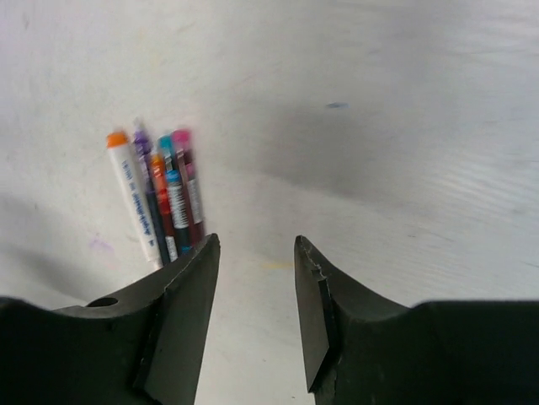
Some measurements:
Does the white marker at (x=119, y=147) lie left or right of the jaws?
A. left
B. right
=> A
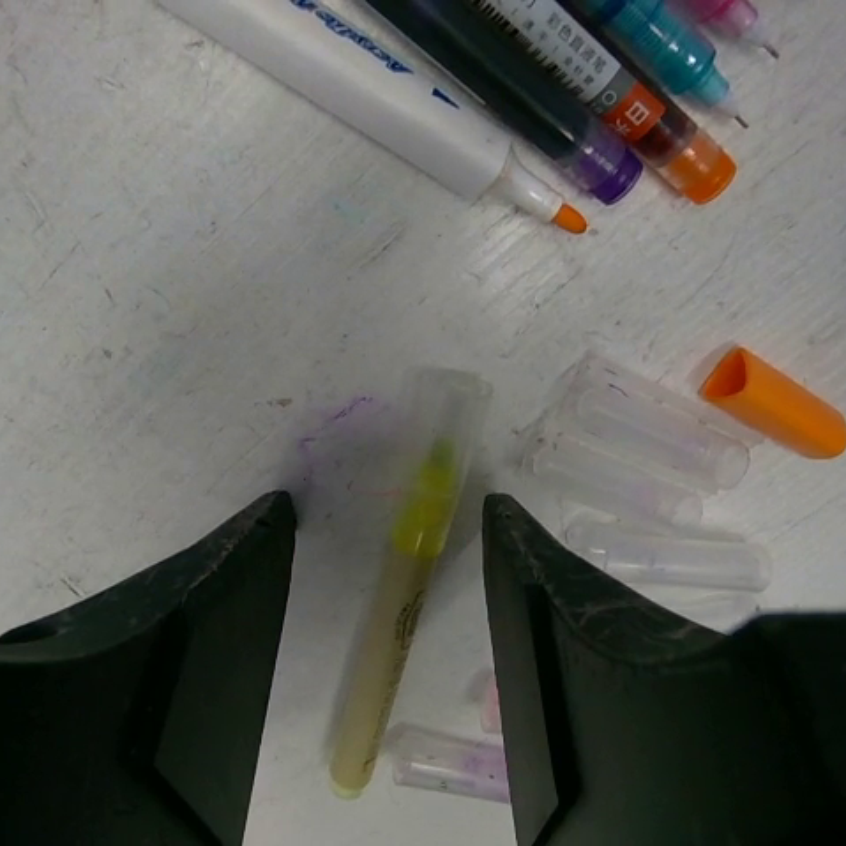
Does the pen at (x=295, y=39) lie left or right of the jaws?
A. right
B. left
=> B
